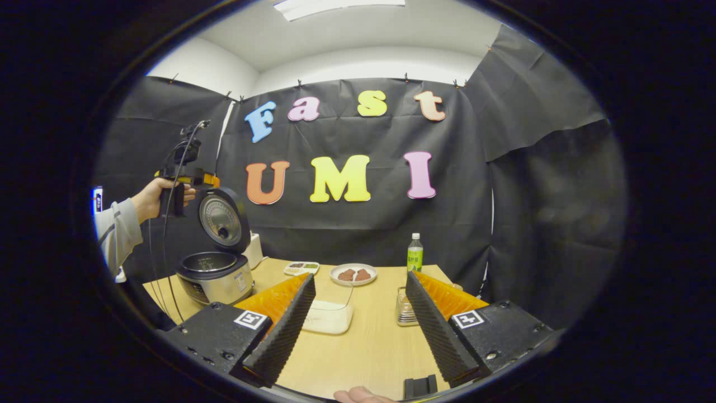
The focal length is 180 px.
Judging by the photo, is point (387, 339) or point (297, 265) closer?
point (387, 339)

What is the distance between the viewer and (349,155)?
103.7 cm

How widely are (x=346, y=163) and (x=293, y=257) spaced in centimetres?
70.5

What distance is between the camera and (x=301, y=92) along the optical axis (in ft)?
3.48

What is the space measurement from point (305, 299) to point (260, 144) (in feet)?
3.90

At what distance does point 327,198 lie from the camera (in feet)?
3.35

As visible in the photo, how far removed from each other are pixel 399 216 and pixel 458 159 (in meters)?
0.55

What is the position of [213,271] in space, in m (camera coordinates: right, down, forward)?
(-0.383, 0.196, 0.326)

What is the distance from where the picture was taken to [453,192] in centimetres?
92.6

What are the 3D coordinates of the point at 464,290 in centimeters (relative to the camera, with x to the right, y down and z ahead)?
(67.9, 61.2, 86.6)

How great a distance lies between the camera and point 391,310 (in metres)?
0.44

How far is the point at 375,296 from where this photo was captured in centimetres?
53.3

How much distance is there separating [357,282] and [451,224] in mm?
648

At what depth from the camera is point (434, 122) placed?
973mm

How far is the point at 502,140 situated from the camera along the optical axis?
0.68 meters

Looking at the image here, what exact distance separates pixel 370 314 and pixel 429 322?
0.44 meters

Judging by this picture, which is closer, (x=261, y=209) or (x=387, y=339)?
(x=387, y=339)

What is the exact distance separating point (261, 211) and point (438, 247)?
3.497 feet

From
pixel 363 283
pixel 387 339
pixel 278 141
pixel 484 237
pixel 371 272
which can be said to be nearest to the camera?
pixel 387 339

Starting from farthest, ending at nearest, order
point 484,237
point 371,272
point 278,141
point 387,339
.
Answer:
point 278,141 > point 484,237 > point 371,272 > point 387,339

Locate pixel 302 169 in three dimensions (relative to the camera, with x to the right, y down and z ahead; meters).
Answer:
(-0.330, -0.249, 1.021)

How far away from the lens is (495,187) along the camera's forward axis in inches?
32.35

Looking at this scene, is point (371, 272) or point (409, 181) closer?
point (371, 272)
